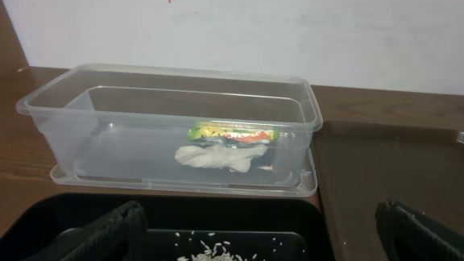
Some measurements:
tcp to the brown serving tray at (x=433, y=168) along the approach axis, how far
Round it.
24cm.
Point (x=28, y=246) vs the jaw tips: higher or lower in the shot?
Lower.
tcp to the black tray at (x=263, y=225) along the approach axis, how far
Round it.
12cm.
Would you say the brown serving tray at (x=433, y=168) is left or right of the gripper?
Right.
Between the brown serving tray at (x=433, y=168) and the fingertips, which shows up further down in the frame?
The fingertips.
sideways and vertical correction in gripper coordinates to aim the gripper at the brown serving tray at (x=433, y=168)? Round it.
Right by 25cm; down by 15cm.
